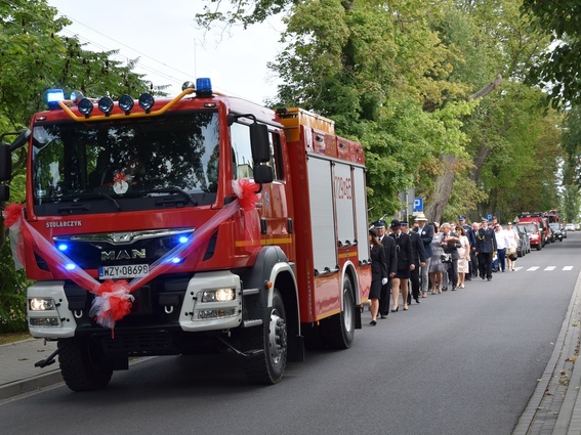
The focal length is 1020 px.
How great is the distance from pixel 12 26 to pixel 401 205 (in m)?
18.7

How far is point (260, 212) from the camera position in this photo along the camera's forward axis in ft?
35.4

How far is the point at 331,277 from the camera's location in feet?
43.5

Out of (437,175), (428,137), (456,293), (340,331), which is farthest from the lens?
(437,175)

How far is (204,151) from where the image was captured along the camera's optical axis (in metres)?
10.2

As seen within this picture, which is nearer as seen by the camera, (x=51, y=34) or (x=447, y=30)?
(x=51, y=34)

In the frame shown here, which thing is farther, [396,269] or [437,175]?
[437,175]

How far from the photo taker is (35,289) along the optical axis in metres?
10.3

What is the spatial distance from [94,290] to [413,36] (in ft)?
83.5

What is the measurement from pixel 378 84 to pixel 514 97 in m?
32.5

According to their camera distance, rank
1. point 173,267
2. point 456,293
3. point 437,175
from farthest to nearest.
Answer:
point 437,175 > point 456,293 > point 173,267

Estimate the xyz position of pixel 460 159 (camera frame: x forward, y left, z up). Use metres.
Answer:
(50.72, -8.46, 2.91)

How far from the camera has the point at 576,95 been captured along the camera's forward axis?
1139 centimetres

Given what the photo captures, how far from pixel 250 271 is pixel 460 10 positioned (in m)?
46.0

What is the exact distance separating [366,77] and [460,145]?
42.6ft

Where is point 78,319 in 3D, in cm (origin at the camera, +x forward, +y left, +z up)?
(1017, 209, -101)

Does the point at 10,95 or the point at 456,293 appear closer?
the point at 10,95

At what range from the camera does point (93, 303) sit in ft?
32.8

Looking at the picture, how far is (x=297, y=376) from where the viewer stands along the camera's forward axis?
11961 millimetres

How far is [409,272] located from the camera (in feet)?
71.8

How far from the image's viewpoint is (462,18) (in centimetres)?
5120

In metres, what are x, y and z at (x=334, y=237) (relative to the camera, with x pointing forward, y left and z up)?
(13.57, -0.58, -0.27)

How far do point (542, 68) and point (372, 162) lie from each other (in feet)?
65.9
